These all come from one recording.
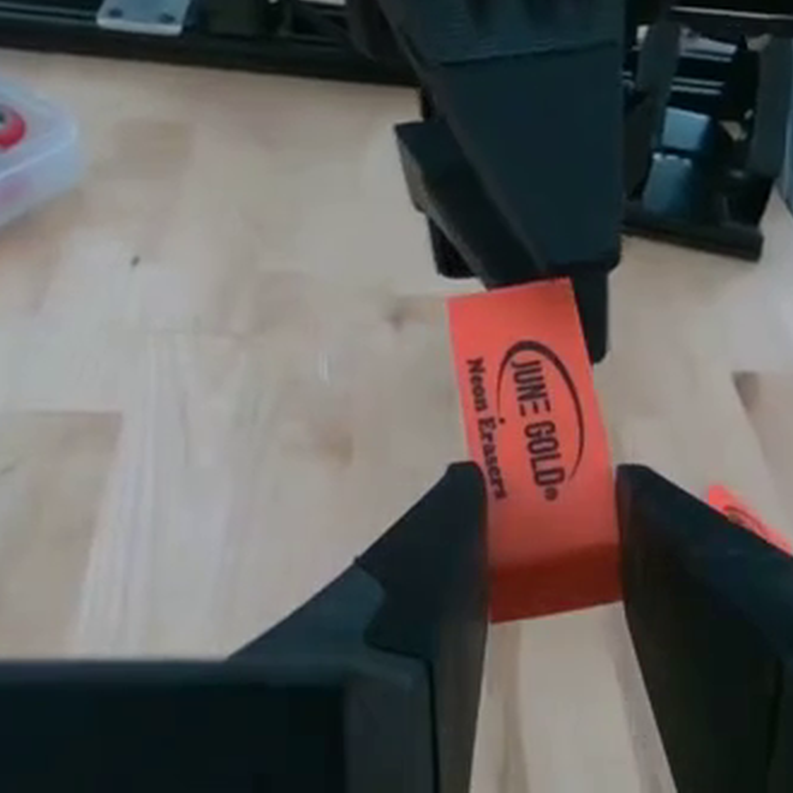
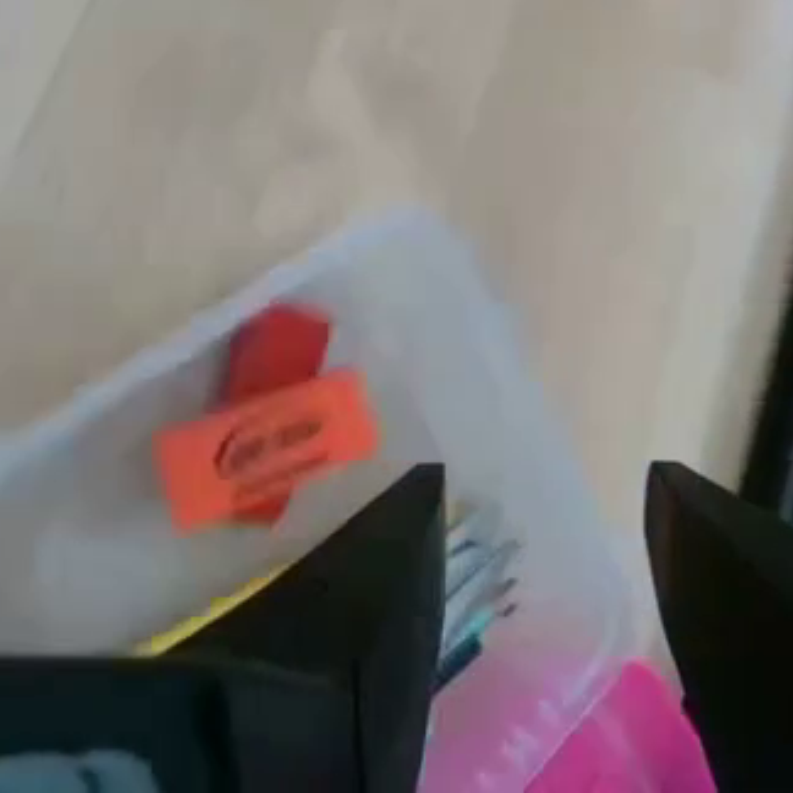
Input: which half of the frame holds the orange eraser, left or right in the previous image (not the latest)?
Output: right
